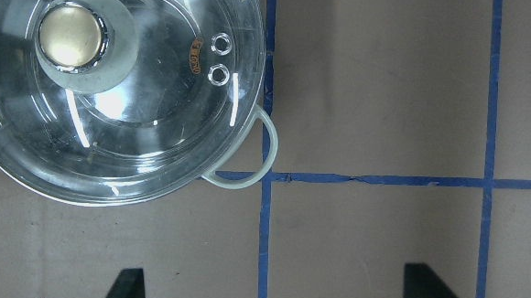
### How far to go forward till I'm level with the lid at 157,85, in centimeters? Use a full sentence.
The gripper's remaining advance to be level with the lid at 157,85 is 26.4cm.

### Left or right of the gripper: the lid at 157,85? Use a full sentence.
To grasp the lid at 157,85, the jaws have to slide left.

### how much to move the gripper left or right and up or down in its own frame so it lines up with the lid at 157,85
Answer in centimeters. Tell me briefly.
You'd move 9.4cm to the left and 6.4cm up.

